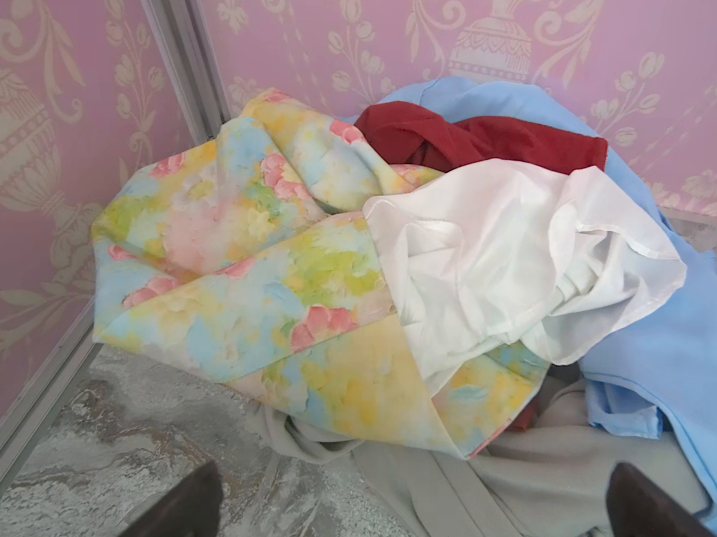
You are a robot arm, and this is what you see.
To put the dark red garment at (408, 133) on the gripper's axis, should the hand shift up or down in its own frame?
Up.

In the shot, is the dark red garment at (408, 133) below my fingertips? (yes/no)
No.

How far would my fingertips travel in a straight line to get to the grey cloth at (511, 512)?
Approximately 177 mm.

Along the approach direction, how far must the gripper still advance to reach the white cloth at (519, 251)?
Approximately 183 mm.

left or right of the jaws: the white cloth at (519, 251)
Right.

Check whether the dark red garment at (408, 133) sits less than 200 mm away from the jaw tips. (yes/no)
No.

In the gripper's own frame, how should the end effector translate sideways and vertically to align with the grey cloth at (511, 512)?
59 mm to the right; 144 mm down.

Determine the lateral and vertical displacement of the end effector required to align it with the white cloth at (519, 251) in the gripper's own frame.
75 mm to the right; 30 mm down.

